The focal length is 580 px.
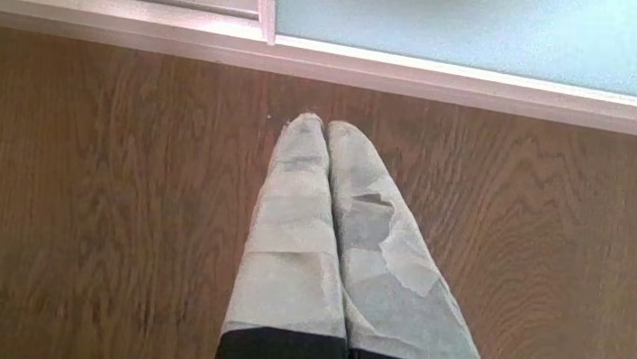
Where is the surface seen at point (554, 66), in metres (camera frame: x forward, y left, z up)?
(0.521, -0.205, 0.099)

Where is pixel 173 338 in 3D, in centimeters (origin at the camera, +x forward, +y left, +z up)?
(56.4, 14.3, -15.7)

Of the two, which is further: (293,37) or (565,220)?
(565,220)

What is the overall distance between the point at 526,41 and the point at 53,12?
0.428 metres

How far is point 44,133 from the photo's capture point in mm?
567

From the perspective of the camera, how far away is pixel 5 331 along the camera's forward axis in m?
0.549

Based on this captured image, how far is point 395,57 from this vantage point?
545 mm

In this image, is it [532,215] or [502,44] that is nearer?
[502,44]

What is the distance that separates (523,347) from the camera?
0.594 metres

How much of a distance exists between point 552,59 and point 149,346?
1.498 feet

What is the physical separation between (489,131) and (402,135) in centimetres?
9.0

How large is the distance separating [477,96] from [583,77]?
9.6 cm

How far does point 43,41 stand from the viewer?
0.574 meters

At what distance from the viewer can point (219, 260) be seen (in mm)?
574

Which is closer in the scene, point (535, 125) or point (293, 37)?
point (293, 37)

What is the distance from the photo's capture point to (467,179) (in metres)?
0.602

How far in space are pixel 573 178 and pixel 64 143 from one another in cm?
52.0

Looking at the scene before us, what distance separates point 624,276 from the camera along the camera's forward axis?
1.996ft

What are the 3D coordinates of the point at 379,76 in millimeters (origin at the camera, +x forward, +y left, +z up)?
(581, -60, 102)

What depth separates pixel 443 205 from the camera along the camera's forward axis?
0.598 meters

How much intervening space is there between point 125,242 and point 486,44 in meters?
0.383
